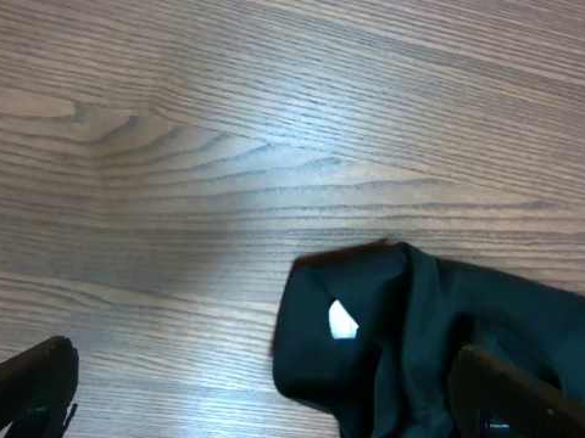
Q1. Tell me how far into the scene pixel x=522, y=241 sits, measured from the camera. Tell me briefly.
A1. Seen from the camera, pixel x=522, y=241 lies at a depth of 33.9 cm.

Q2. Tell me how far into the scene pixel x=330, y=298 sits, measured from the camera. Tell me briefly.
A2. Seen from the camera, pixel x=330, y=298 lies at a depth of 31.2 cm.

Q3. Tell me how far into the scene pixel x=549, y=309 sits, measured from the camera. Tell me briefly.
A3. Seen from the camera, pixel x=549, y=309 lies at a depth of 34.2 cm.

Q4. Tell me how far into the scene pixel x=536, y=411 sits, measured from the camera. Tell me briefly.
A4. Seen from the camera, pixel x=536, y=411 lies at a depth of 6.9 cm.

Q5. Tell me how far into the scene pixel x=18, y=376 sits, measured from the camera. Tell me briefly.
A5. Seen from the camera, pixel x=18, y=376 lies at a depth of 7.1 cm.

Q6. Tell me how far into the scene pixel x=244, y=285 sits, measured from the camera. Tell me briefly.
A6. Seen from the camera, pixel x=244, y=285 lies at a depth of 29.7 cm.

